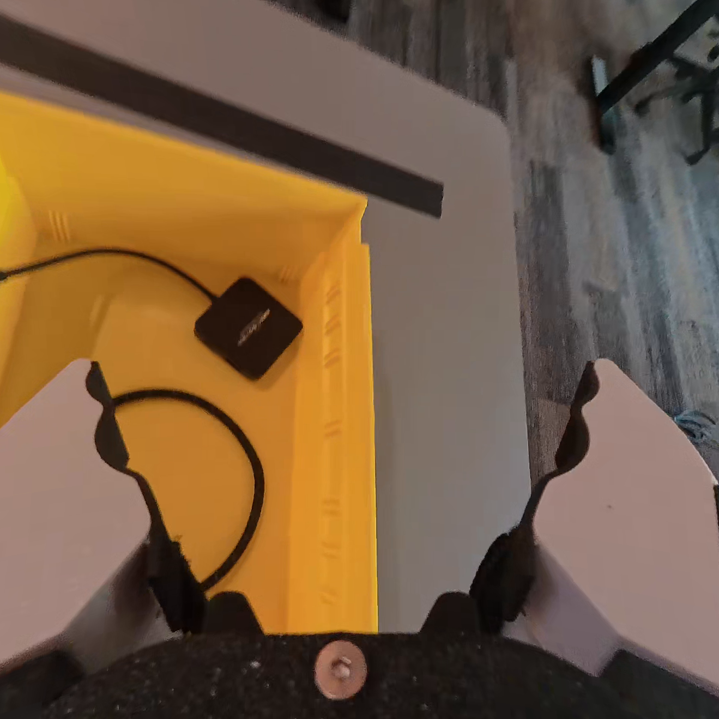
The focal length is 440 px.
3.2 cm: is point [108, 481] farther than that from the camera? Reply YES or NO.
YES

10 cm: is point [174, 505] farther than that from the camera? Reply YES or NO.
YES

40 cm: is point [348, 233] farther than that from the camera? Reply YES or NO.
NO

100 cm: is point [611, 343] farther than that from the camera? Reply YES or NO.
YES

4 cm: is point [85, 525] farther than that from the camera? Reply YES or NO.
YES

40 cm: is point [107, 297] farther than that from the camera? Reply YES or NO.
NO

